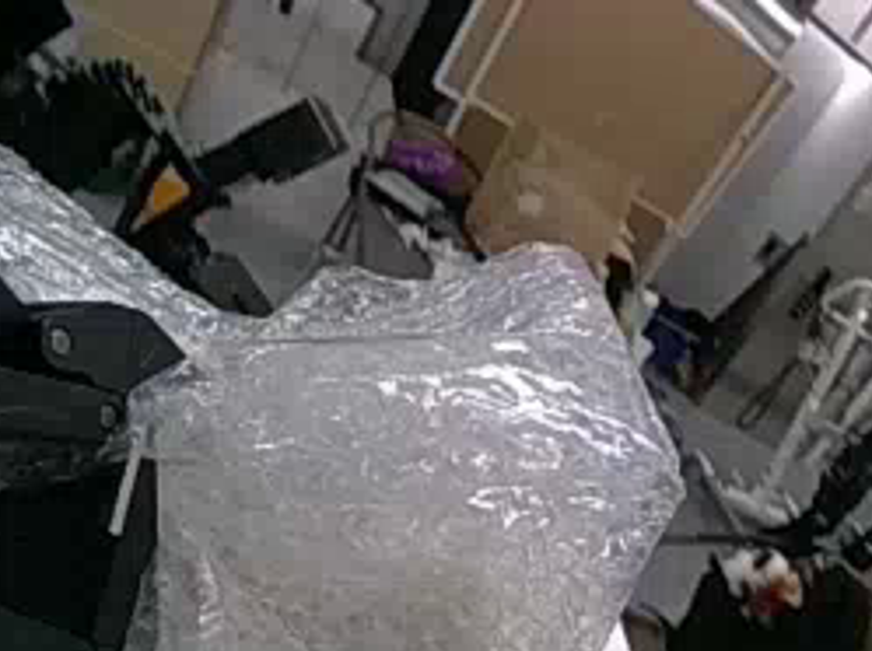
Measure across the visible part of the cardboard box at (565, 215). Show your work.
True span ~ 36.8 cm
Edge pixels: (485, 175), (614, 239)
Apparent span = sqrt((614 - 485)**2 + (239 - 175)**2) = 144 px
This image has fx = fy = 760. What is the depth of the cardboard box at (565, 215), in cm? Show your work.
Depth = focal length * true span / apparent span = 760 * 36.8 / 144 = 194.2 cm
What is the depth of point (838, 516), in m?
3.04
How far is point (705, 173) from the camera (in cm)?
370.8
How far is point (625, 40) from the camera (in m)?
3.30
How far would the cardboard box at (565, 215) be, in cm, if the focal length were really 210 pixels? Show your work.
Depth = focal length * true span / apparent span = 210 * 36.8 / 144 = 53.7 cm
